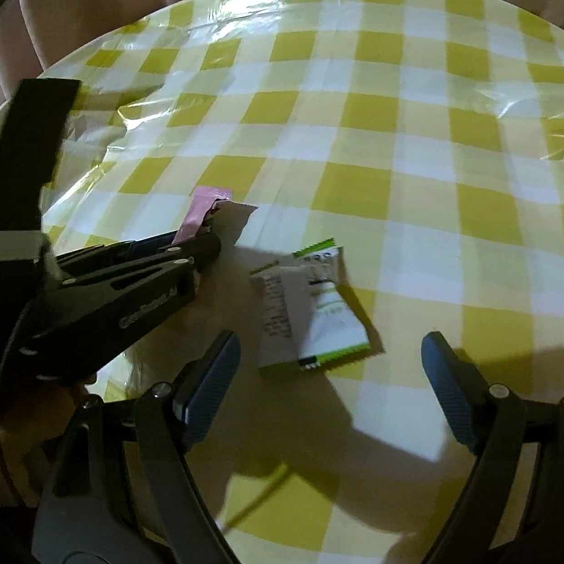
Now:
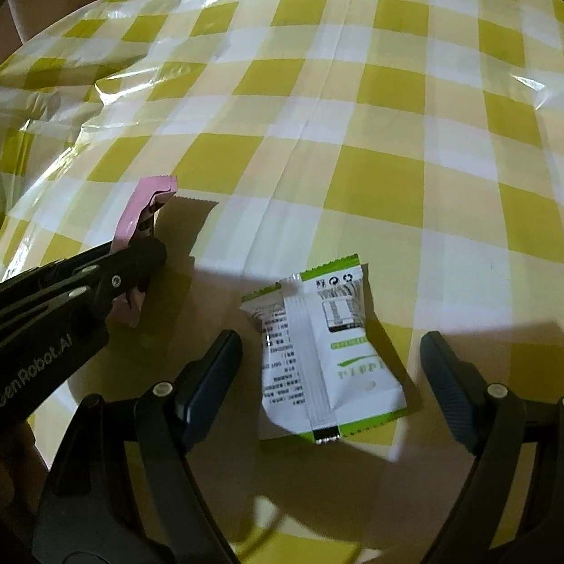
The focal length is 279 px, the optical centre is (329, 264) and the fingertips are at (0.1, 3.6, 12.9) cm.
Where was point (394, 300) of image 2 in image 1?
[362, 271]
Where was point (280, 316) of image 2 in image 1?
[277, 280]
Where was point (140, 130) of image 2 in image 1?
[163, 152]
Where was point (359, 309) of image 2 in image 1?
[332, 272]
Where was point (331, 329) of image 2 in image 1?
[311, 283]
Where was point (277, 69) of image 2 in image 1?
[276, 100]
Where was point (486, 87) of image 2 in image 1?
[451, 103]
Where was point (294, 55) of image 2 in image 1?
[289, 87]
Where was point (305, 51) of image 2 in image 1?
[298, 84]
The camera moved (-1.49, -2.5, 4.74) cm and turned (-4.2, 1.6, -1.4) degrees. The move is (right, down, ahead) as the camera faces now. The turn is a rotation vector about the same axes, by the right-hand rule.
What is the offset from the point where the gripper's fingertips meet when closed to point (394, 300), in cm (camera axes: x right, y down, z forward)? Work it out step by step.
Same point in image 1: (362, 271)
Lens distortion: small
Corrected for the turn = (362, 271) rotated by (4.2, -1.6, 1.4) degrees = (354, 251)
Parallax in y = 251 - 300 = -49 px
Pixels from centre = 251 - 264 = -13 px
Depth = (focal length · move down - pixels from centre · move ahead) / parallax = (279 · (-2.5) - (-13) · 4.74) / (-49) = (-697.5 - (-61.62)) / (-49) = -635.88 / (-49) = 13.0 cm
Right of the camera = (x - centre x) · depth / focal length = (394 - 329) · 13.0 / 279 = 3.0 cm
Down from the camera = (y - centre y) · depth / focal length = (300 - 264) · 13.0 / 279 = 1.7 cm
From the fingertips = (right, down, depth) - fingertips = (3.0, 1.7, 13.0) - (0.1, 3.6, 12.9) = (2.9, -1.9, 0.1) cm
Between the fingers? no
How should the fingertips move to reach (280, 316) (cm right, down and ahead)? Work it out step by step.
Same point in image 1: (277, 280)
Lens distortion: small
Corrected for the turn = (277, 280) rotated by (4.2, -1.6, 1.4) degrees = (269, 258)
Parallax in y = 258 - 316 = -58 px
Pixels from centre = 258 - 264 = -6 px
Depth = (focal length · move down - pixels from centre · move ahead) / parallax = (279 · (-2.5) - (-6) · 4.74) / (-58) = (-697.5 - (-28.44)) / (-58) = -669.06 / (-58) = 11.5 cm
Right of the camera = (x - centre x) · depth / focal length = (280 - 329) · 11.5 / 279 = -2.0 cm
Down from the camera = (y - centre y) · depth / focal length = (316 - 264) · 11.5 / 279 = 2.1 cm
From the fingertips = (right, down, depth) - fingertips = (-2.0, 2.1, 11.5) - (0.1, 3.6, 12.9) = (-2.1, -1.5, -1.4) cm
Between the fingers? maybe
